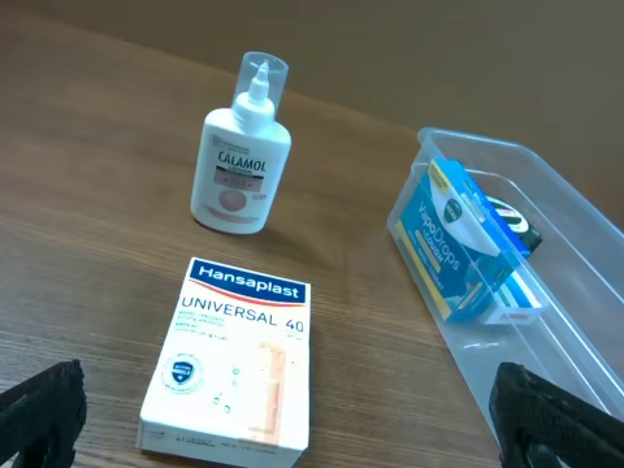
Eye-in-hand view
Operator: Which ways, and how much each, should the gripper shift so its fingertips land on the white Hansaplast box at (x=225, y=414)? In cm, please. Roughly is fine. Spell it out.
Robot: left: three centimetres, down: nine centimetres and forward: seven centimetres
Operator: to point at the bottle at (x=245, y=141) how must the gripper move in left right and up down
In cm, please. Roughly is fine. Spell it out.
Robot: left: three centimetres and up: zero centimetres
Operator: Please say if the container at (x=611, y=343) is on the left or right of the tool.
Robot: right
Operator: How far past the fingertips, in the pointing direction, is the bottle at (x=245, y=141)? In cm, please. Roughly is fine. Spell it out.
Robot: twenty-one centimetres
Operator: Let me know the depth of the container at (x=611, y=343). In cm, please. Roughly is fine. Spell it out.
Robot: thirty centimetres
